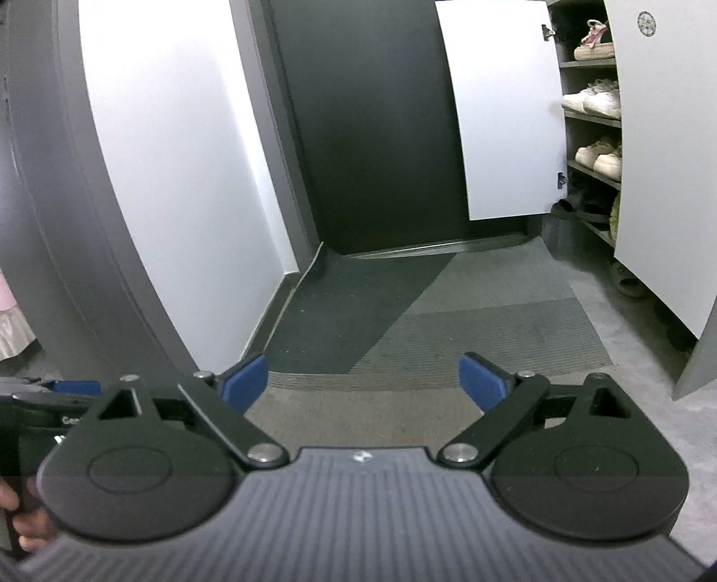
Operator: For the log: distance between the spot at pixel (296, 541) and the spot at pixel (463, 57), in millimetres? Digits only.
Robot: 1129
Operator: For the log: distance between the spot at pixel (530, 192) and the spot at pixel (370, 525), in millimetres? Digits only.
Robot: 1162
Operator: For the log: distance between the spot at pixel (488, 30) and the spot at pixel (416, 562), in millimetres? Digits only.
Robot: 1168
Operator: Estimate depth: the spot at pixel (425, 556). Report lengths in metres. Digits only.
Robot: 0.036
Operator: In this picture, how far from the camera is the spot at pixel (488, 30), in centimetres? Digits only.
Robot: 74.7
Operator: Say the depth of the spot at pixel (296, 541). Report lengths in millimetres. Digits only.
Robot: 38
